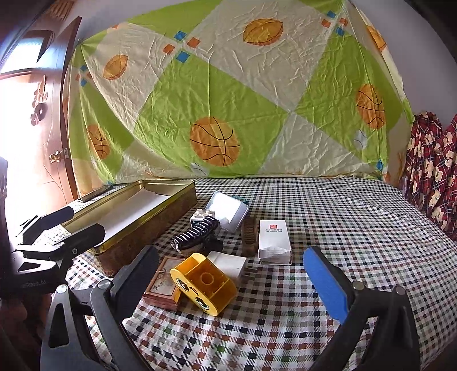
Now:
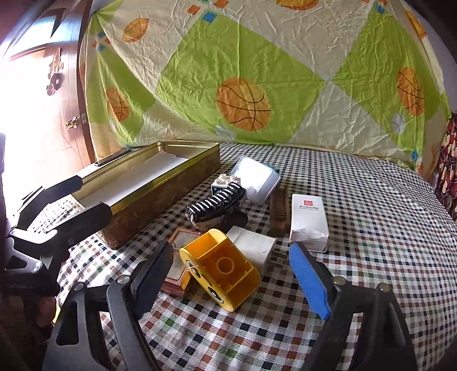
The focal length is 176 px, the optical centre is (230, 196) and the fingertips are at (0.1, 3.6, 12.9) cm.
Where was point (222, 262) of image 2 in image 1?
[204, 276]
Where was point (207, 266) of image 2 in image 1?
[193, 279]
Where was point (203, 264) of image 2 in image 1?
[190, 278]
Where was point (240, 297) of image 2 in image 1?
[222, 304]
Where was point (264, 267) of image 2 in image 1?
[239, 280]
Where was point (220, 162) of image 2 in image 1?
[196, 198]
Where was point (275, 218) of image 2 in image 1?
[246, 242]
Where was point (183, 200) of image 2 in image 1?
[167, 233]
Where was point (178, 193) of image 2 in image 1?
[162, 228]
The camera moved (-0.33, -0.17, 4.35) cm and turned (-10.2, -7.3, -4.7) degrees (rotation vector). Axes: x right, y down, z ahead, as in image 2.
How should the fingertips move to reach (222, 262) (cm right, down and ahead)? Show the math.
Same point in image 1: (204, 276)
Lens distortion: too large to triangulate
Estimated depth: about 11.6 cm
Right of the camera: about -0.6 cm
Down from the camera: about 4.6 cm
Offset = (right, down, depth) - fingertips = (-0.6, 4.6, 11.6) - (0.1, 3.6, 12.9) = (-0.7, 1.0, -1.3) cm
Between the fingers? yes
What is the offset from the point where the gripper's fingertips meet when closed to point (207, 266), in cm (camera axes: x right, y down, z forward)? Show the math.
Same point in image 1: (193, 279)
Lens distortion: too large to triangulate
Estimated depth: about 11.0 cm
Right of the camera: about -1.5 cm
Down from the camera: about 4.6 cm
Offset = (right, down, depth) - fingertips = (-1.5, 4.6, 11.0) - (0.1, 3.6, 12.9) = (-1.6, 1.0, -1.9) cm
Between the fingers? yes
